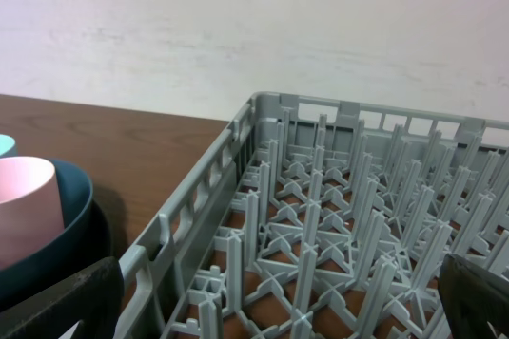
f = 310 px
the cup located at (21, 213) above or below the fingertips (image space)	Above
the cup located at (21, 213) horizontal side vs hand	Left
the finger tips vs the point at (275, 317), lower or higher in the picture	Higher
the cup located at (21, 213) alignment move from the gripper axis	204 mm to the left; 59 mm down
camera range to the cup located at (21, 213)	239 mm
